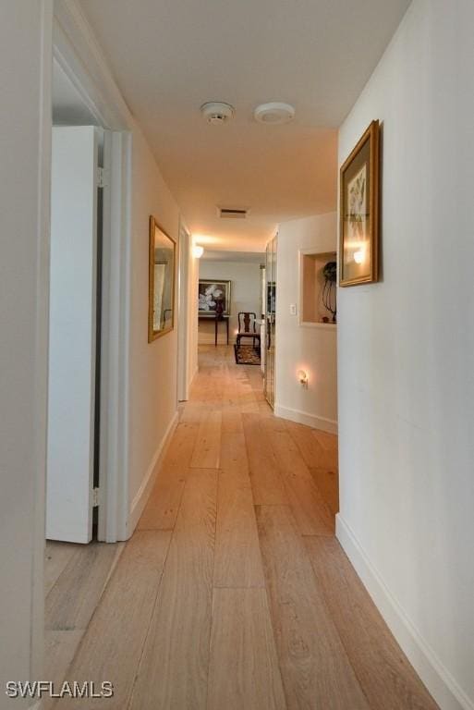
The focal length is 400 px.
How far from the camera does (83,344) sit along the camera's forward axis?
71.3 inches

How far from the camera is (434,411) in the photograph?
113 cm

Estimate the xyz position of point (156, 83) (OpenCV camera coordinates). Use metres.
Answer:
(-0.34, -1.13, 1.66)

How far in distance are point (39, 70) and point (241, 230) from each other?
385 cm

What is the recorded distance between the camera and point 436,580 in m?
1.12

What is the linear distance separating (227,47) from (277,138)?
0.74m

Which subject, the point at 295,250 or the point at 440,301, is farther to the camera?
the point at 295,250

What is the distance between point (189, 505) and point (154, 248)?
1.54 meters

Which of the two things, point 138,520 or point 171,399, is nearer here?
point 138,520

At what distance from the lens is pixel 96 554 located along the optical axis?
181 cm

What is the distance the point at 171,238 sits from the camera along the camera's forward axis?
319cm

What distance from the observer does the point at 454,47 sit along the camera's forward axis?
102cm

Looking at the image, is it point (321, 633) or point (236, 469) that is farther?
point (236, 469)

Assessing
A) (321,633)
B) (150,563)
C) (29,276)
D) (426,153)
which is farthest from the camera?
(150,563)

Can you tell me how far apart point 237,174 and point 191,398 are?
9.94 ft

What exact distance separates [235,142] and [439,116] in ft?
4.40

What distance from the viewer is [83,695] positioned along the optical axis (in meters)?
1.13

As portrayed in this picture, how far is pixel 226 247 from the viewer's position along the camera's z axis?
20.1ft

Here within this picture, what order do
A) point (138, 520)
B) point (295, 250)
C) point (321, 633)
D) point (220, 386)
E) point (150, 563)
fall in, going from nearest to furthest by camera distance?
point (321, 633)
point (150, 563)
point (138, 520)
point (295, 250)
point (220, 386)

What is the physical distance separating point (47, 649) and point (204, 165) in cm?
254

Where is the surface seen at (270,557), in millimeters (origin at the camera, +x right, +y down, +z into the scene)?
(150, 915, 1792)

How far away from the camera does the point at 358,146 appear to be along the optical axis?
164 centimetres

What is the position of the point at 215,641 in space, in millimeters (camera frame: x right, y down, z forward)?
(-71, 953, 1324)
